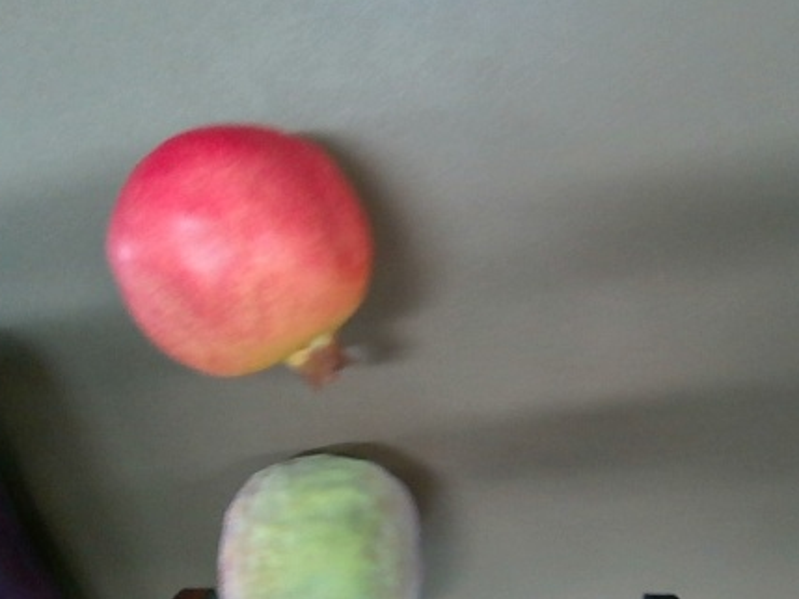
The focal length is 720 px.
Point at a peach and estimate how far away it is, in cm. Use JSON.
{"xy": [321, 564], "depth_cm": 23.7}
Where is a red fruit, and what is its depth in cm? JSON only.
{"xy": [241, 250], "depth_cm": 20.0}
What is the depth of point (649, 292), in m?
0.251
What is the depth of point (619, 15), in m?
0.225
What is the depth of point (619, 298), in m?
0.253
